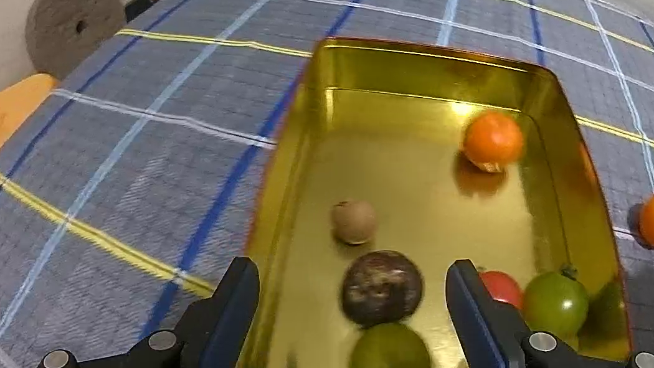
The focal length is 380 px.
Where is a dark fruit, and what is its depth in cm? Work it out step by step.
Position in the image: (381, 287)
Edge pixels: (341, 294), (422, 279)
Span in the image = sqrt((422 - 341)^2 + (294 - 279)^2) = 82 px
Physical span ≈ 3.9 cm
Distance from the camera = focal length * physical span / span in the image = 380 * 3.9 / 82 = 18.1 cm
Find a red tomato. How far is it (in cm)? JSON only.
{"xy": [502, 287], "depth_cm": 16.6}
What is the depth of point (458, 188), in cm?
23.8
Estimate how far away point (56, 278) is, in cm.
18.3
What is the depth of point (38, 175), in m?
0.234
